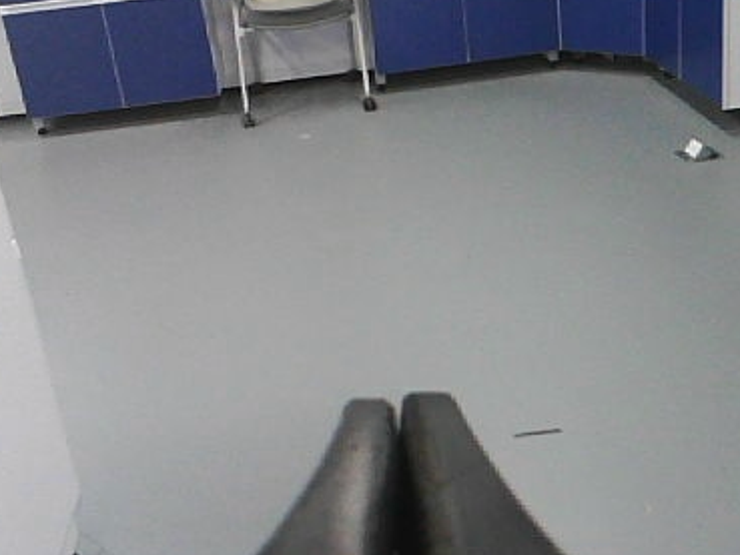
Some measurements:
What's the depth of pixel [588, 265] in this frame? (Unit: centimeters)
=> Roughly 243.2 cm.
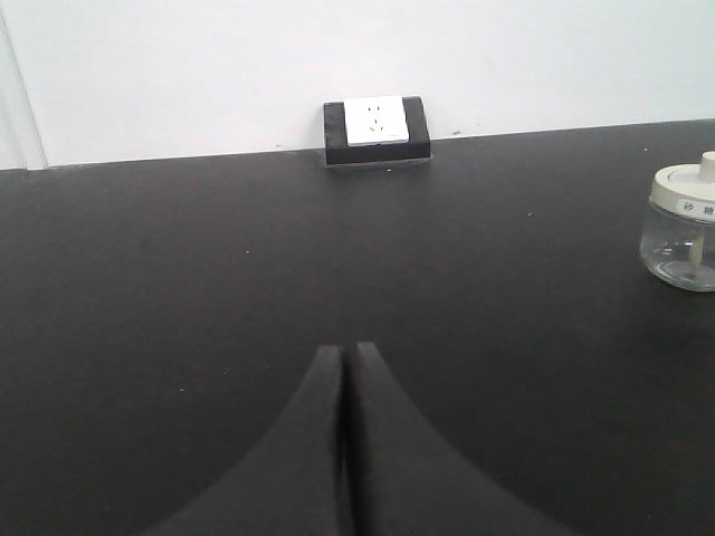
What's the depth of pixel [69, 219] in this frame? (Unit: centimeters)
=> Roughly 64.1 cm.
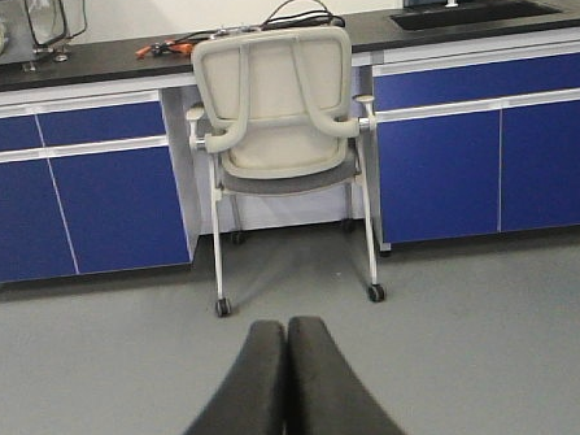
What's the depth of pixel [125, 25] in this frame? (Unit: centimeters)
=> Roughly 251.3 cm.
